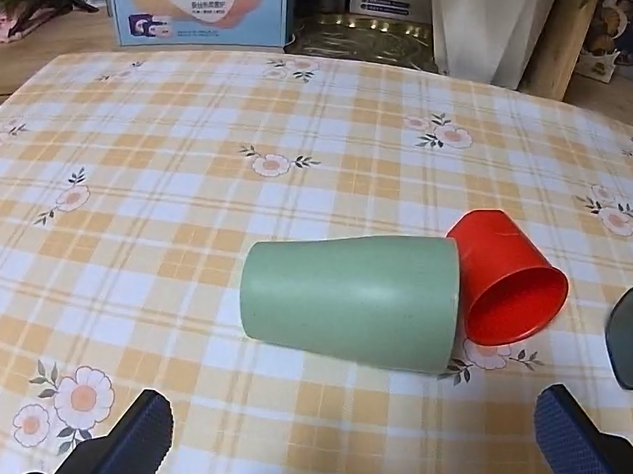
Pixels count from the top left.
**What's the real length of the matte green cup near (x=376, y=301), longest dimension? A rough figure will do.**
0.11 metres

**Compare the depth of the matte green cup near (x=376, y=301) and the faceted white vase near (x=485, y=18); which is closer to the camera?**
The matte green cup

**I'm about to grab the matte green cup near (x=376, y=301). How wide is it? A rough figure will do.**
0.06 metres

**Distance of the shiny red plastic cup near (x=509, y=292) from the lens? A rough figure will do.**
0.28 metres

